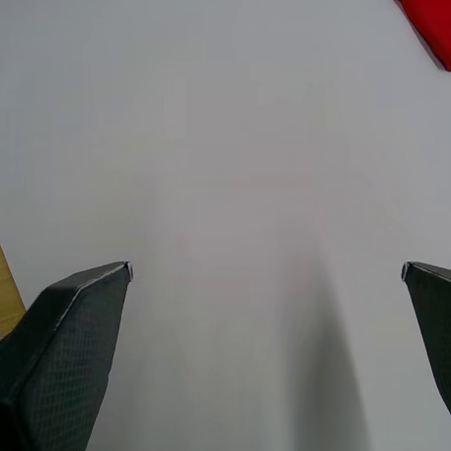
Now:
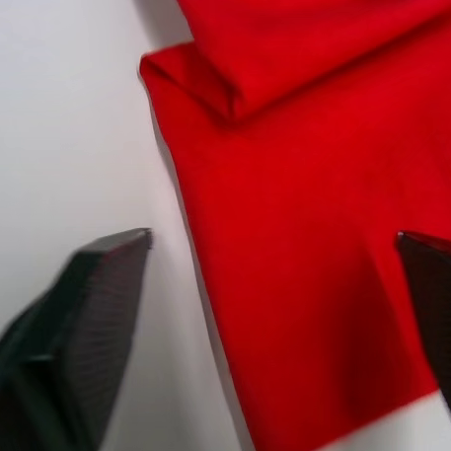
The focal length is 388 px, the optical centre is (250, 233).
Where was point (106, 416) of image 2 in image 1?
on the gripper
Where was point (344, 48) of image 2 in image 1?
out of view
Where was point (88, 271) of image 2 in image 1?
on the gripper
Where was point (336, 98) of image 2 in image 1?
out of view
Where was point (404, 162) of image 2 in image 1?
out of view
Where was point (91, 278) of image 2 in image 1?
on the gripper
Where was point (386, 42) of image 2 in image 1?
out of view
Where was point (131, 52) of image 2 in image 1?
out of view
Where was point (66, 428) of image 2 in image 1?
on the gripper
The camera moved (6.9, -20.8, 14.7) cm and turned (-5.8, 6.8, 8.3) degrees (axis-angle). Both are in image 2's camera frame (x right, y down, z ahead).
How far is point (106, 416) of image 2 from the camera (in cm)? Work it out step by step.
Match in image 1: it moves with the camera, so can't triangulate
Depth by eye ≈ 7.2 cm
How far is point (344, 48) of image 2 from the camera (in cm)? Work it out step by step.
Match in image 1: out of view, so can't triangulate
Depth by eye ≈ 11.6 cm
